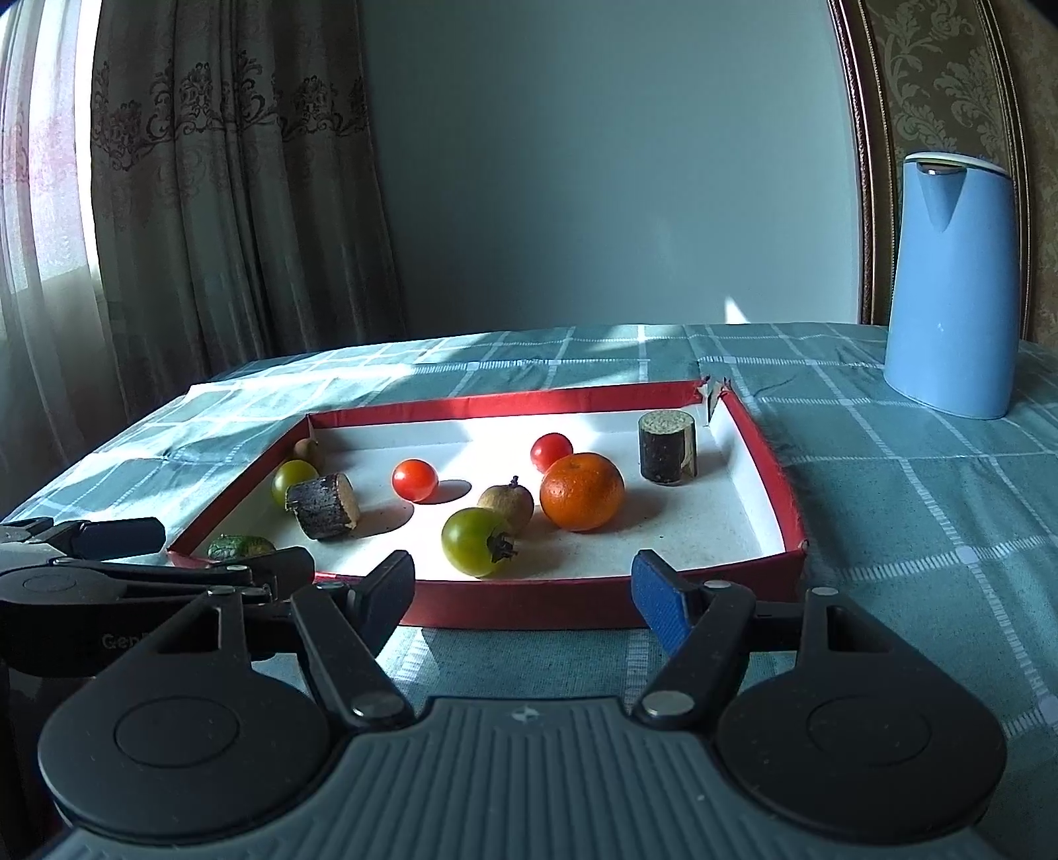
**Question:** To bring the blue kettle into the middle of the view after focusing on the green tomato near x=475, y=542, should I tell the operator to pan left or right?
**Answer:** right

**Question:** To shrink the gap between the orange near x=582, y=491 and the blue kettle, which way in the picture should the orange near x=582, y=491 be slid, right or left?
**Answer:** right

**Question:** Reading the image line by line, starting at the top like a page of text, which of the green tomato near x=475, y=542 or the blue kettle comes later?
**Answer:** the green tomato

